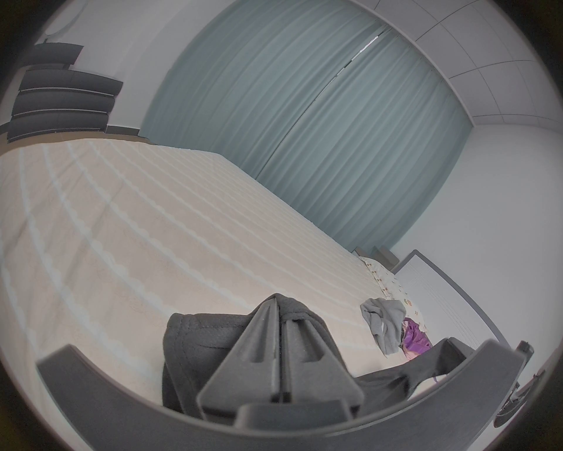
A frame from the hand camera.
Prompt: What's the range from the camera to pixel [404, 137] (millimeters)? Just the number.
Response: 1133

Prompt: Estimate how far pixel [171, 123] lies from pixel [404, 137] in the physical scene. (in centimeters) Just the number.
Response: 245.4

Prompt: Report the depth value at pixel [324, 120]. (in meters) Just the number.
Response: 1.167

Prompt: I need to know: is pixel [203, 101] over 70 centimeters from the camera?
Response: Yes.

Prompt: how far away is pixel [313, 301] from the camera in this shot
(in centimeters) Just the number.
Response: 36.0

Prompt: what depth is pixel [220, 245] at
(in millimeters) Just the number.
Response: 312

